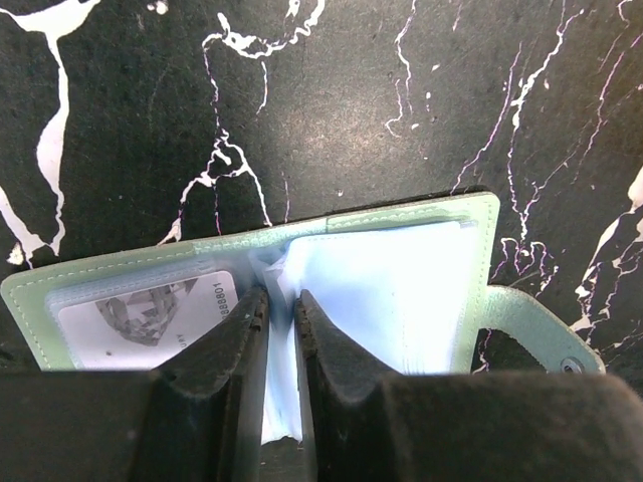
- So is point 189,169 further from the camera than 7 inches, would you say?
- no
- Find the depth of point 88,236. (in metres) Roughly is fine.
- Point 88,236 appears at a camera distance of 0.12 metres.
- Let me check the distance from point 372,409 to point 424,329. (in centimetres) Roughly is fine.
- Point 372,409 and point 424,329 sit about 14 centimetres from each other.
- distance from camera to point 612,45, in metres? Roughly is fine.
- Looking through the camera, point 612,45 is about 0.13 metres away.
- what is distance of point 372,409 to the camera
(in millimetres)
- The distance between the lens and point 372,409 is 38 millimetres.
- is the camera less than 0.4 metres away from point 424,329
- yes
